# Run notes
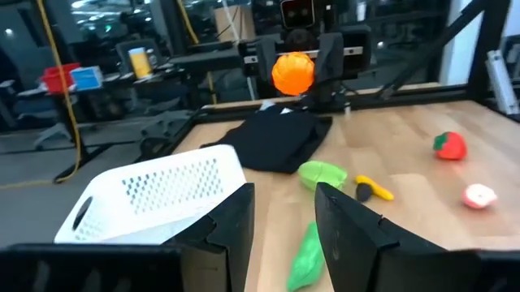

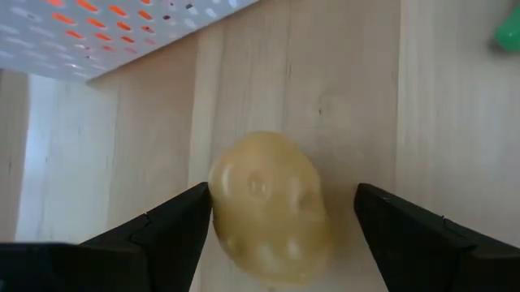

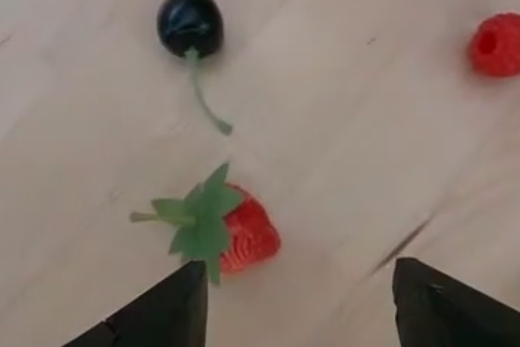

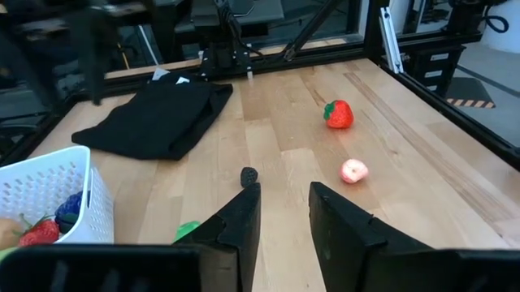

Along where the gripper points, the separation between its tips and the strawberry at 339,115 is 12.0 in.
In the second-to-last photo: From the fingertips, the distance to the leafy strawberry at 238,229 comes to 2.1 in.
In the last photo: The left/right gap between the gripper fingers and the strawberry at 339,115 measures 4.2 in to the right.
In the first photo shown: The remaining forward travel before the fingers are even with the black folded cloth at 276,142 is 15.9 in.
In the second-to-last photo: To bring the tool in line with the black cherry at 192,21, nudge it left.
